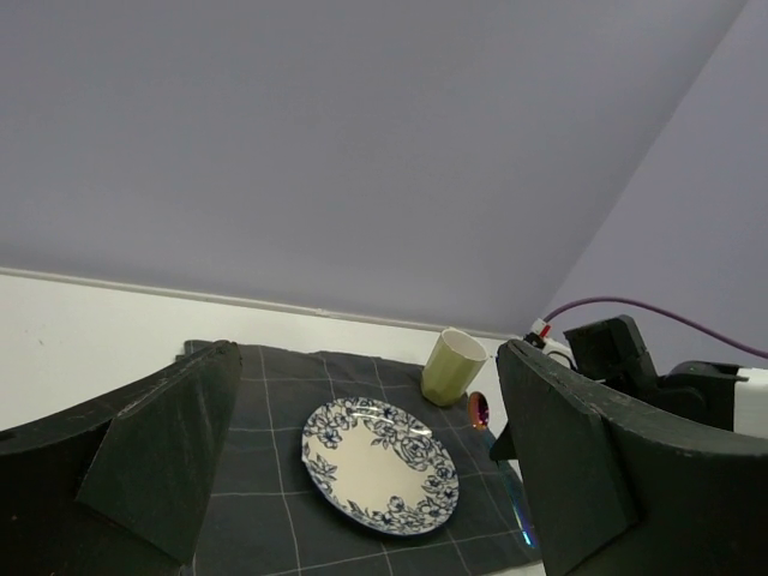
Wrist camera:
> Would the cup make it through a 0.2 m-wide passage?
yes
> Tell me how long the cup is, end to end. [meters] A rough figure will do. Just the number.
0.12
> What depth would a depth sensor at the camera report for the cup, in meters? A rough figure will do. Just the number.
0.73
